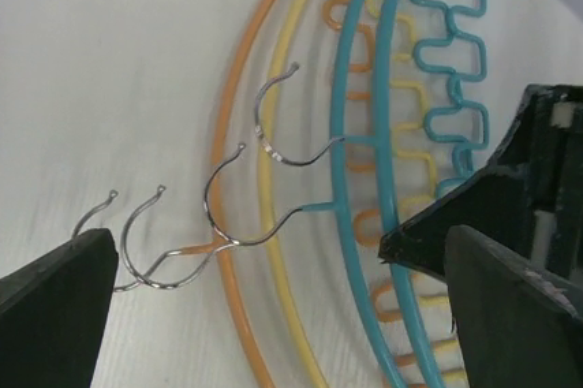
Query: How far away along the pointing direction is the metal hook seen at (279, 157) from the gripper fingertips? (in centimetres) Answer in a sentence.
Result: Counting only the direction the gripper points, the metal hook seen at (279, 157) is ahead of the jaw tips by 15.9 centimetres.
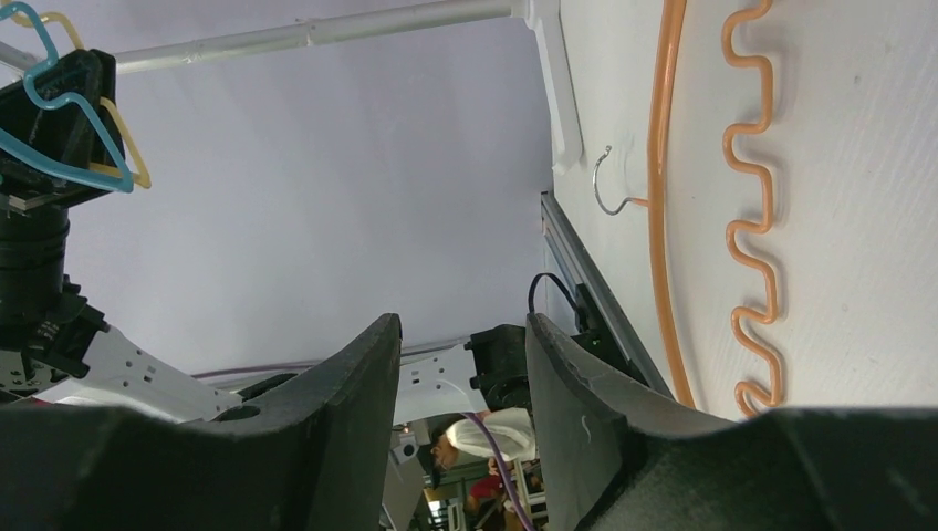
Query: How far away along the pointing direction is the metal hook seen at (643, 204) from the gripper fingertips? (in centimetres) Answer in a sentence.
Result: Counting only the direction the gripper points, the metal hook seen at (643, 204) is ahead of the jaw tips by 17.6 centimetres.
